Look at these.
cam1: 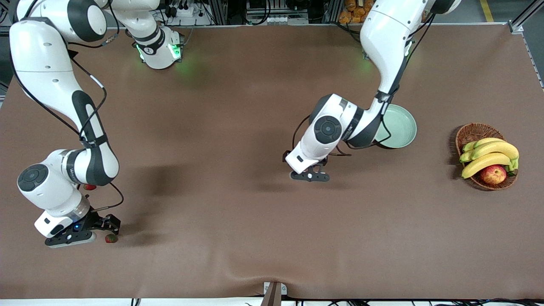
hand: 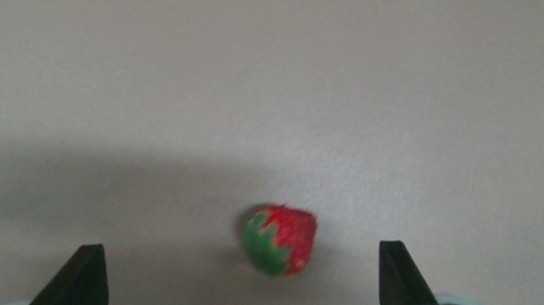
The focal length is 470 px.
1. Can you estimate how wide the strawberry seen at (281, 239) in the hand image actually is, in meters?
0.032 m
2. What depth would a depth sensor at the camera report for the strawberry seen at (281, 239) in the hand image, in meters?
0.202 m
